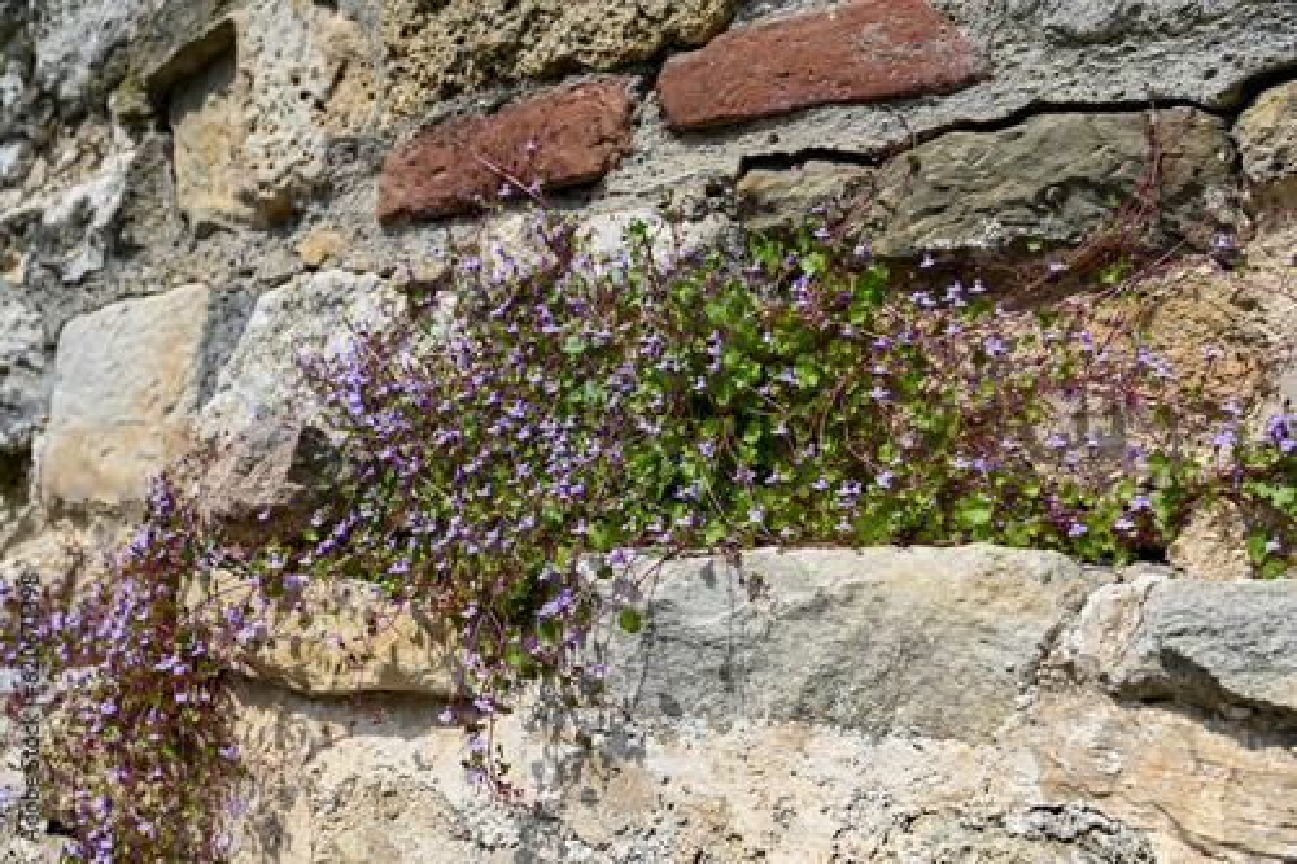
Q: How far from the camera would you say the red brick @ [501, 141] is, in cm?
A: 139.7 centimetres.
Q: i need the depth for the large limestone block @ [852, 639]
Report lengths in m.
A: 1.080 metres.
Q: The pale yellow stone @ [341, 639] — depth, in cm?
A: 126.0 centimetres.
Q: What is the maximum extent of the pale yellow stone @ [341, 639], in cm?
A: 21.5 centimetres.
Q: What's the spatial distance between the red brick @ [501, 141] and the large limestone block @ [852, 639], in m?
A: 0.552 metres.
